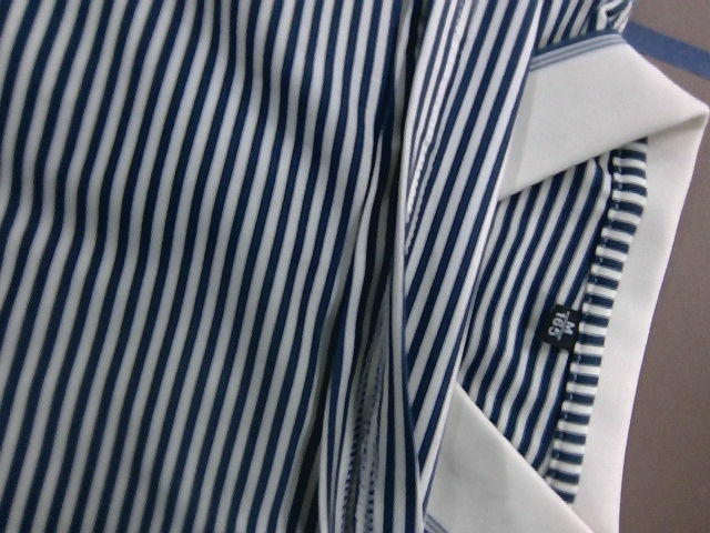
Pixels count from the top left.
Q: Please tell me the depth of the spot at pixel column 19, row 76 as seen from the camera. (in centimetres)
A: 12.9 centimetres
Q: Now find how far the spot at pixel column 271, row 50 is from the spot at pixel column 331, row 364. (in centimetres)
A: 9.0 centimetres
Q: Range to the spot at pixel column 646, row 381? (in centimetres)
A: 18.4 centimetres
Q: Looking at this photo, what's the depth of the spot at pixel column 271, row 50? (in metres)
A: 0.140 metres
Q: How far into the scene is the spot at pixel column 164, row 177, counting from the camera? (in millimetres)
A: 140 millimetres
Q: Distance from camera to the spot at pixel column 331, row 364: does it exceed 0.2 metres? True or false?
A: False
